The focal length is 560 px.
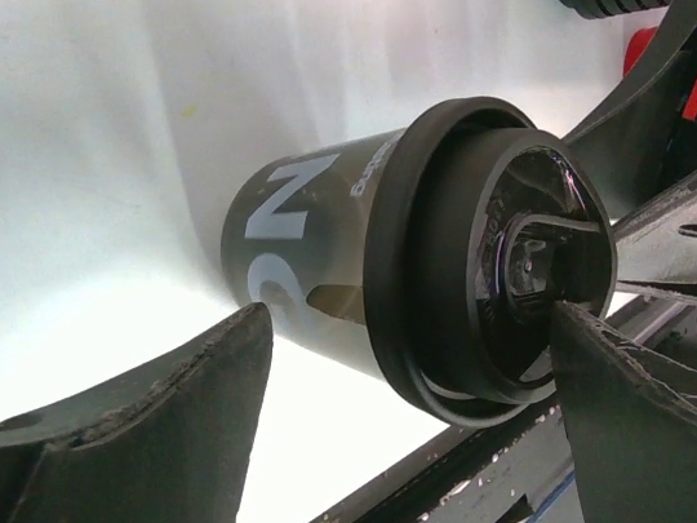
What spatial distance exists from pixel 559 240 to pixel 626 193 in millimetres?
89

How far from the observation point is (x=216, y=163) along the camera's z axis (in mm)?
198

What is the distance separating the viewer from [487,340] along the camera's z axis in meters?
0.125

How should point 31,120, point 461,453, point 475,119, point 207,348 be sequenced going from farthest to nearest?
1. point 461,453
2. point 31,120
3. point 475,119
4. point 207,348

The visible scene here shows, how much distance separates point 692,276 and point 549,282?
0.231 feet

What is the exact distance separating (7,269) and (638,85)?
0.224 m

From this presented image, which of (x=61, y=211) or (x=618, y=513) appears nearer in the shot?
(x=618, y=513)

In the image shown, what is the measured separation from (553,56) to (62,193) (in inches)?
11.67

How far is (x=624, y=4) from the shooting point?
0.315m

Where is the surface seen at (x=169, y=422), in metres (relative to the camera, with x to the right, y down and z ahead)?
(-0.028, 0.025, 0.092)

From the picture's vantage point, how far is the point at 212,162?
197mm

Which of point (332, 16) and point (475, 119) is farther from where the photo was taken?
point (332, 16)

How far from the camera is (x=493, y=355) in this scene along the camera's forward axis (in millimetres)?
128

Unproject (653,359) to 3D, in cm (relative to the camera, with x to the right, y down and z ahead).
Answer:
(5.6, 1.8, 9.5)

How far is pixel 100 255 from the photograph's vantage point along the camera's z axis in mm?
176

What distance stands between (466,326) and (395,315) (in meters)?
0.016

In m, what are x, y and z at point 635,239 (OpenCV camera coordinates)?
(0.089, -0.007, 0.163)

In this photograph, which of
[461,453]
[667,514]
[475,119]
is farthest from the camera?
[461,453]

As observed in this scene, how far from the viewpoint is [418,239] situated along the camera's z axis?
12.2cm

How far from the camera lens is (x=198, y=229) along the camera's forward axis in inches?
7.69

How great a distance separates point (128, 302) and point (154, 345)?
0.017 m

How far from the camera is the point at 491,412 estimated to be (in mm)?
143

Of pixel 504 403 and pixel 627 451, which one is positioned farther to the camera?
pixel 504 403
